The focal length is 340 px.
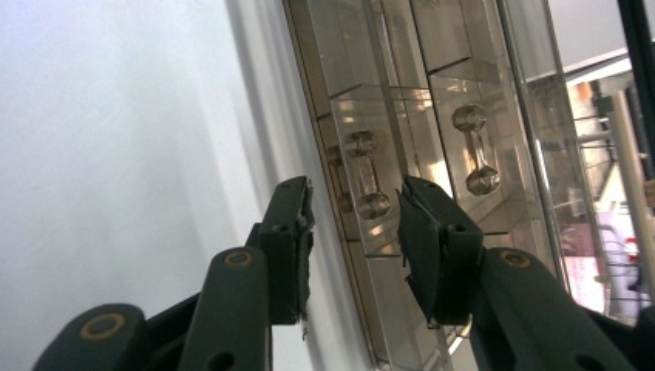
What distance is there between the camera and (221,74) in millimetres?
157

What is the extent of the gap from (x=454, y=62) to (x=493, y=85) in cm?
1.8

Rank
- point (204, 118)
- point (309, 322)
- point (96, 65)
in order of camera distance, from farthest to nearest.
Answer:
point (309, 322), point (204, 118), point (96, 65)

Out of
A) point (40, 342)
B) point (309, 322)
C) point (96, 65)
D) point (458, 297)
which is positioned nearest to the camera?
point (458, 297)

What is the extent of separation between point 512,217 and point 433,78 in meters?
0.060

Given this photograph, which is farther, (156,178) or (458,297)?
(156,178)

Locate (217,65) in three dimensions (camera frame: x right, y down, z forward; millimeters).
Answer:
(-51, -56, 156)

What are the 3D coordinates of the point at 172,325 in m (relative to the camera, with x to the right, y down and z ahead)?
(-0.029, 0.026, 0.063)

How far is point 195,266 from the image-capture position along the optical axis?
0.137 metres

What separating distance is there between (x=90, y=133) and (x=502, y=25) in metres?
0.153

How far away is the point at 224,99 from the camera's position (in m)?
0.157

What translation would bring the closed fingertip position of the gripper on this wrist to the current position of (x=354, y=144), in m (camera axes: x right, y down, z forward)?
(0.002, -0.022, 0.019)

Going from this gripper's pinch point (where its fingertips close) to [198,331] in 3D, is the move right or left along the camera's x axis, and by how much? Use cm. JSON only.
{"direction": "left", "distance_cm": 2.9}

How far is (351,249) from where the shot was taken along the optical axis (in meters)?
0.193

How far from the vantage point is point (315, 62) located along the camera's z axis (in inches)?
7.27

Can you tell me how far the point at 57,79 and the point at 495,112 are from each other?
0.156 m

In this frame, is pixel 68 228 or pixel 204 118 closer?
pixel 68 228

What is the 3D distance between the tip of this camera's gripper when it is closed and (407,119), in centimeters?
4.4

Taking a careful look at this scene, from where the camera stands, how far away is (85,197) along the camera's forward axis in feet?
0.375

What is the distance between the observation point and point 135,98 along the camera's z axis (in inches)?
5.10

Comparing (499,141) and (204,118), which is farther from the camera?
(204,118)

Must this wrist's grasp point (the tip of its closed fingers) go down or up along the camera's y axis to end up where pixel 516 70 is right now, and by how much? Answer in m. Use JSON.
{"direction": "up", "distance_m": 0.048}

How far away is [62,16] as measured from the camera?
0.384 ft

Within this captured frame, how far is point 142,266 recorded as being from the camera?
0.123 m

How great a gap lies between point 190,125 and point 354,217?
9.4cm

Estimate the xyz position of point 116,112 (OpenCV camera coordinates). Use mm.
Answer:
(-78, -27, 124)

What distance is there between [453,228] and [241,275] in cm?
4.6
